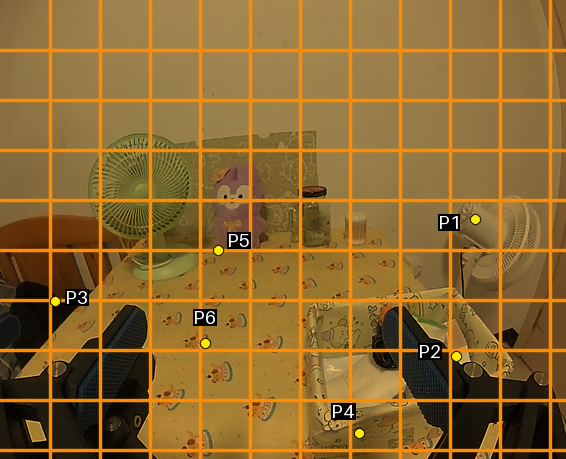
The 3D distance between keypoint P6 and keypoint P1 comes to 71.4 cm.
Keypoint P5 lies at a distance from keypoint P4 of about 61.2 cm.
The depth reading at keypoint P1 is 64.8 cm.
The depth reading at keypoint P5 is 74.1 cm.
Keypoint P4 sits 19.1 cm from the camera.
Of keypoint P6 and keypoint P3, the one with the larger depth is keypoint P3.
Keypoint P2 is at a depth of 24.5 cm.
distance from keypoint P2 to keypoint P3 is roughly 111.5 cm
